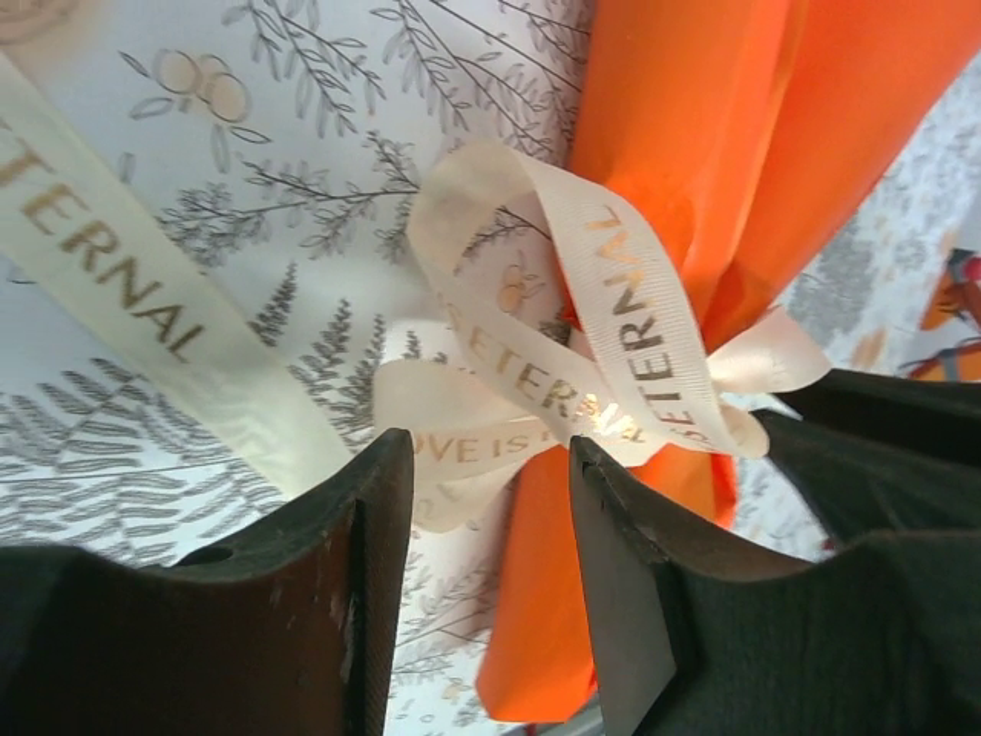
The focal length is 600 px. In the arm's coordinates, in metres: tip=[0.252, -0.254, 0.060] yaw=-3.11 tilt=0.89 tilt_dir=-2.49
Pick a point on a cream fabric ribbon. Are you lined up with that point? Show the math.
Cream fabric ribbon: at (638, 390)
Where the gripper would land if it went straight down: (386, 392)
Offset right in the image ≈ 0.029 m
Offset up in the image ≈ 0.013 m
Image right, in the arm's axes = (cos(yaw), sin(yaw)) = (cos(-3.11), sin(-3.11)) = (-1.000, -0.032)
Image up, in the arm's axes = (-sin(yaw), cos(yaw)) = (0.032, -1.000)
Move = offset right × image right + offset up × image up = 0.029 × (-1.000, -0.032) + 0.013 × (0.032, -1.000) = (-0.029, -0.014) m
Goal = tip + move = (0.252, -0.254) + (-0.029, -0.014) = (0.223, -0.268) m
Distance to move = √((-0.029)² + (-0.014)²) = 0.032 m
Lined up (within 0.02 m)? 0.032 ≥ 0.02, so no
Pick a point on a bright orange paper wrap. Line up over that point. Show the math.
Bright orange paper wrap: at (744, 121)
Where the gripper would land if it went straight down: (386, 392)
Offset right in the image ≈ 0.082 m
Offset up in the image ≈ 0.074 m
Image right, in the arm's axes = (cos(yaw), sin(yaw)) = (cos(-3.11), sin(-3.11)) = (-1.000, -0.032)
Image up, in the arm's axes = (-sin(yaw), cos(yaw)) = (0.032, -1.000)
Move = offset right × image right + offset up × image up = 0.082 × (-1.000, -0.032) + 0.074 × (0.032, -1.000) = (-0.080, -0.077) m
Goal = tip + move = (0.252, -0.254) + (-0.080, -0.077) = (0.172, -0.331) m
Distance to move = √((-0.080)² + (-0.077)²) = 0.111 m
Lined up to begin with (within 0.02 m)? 0.111 ≥ 0.02, so no
